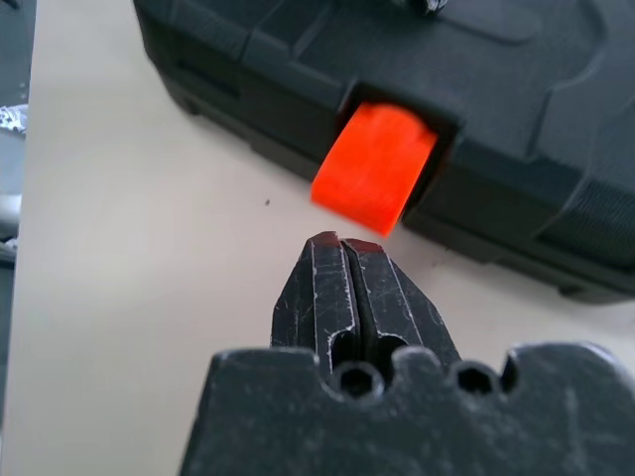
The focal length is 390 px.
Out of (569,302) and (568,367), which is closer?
(568,367)

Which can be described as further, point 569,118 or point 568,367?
point 569,118

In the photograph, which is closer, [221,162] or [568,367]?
[568,367]

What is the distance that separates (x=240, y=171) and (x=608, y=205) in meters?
0.136

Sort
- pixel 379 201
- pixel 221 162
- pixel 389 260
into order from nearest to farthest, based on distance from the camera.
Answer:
pixel 389 260 → pixel 379 201 → pixel 221 162

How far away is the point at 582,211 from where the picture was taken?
4.65 inches

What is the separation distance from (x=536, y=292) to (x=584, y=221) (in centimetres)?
4.7

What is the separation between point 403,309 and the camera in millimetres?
68

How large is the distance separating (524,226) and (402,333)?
9.0 cm

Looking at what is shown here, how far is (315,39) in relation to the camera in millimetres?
131

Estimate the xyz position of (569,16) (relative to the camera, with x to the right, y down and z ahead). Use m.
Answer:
(0.092, -0.079, 0.140)

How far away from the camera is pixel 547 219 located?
0.124 metres

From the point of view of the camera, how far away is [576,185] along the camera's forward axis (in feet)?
0.382

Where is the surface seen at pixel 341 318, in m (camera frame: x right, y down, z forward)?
(0.005, 0.014, 0.065)

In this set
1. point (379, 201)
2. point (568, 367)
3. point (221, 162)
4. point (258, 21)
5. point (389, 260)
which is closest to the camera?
point (568, 367)

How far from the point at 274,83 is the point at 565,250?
114 mm

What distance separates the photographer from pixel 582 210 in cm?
11.8

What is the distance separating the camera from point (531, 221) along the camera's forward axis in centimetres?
12.7

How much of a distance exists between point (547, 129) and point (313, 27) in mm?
83

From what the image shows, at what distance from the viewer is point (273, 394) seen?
0.047m

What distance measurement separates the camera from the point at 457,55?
0.130 m

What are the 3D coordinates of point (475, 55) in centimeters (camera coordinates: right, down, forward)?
(5.5, -6.0, 13.1)

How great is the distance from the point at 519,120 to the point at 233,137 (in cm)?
11.8
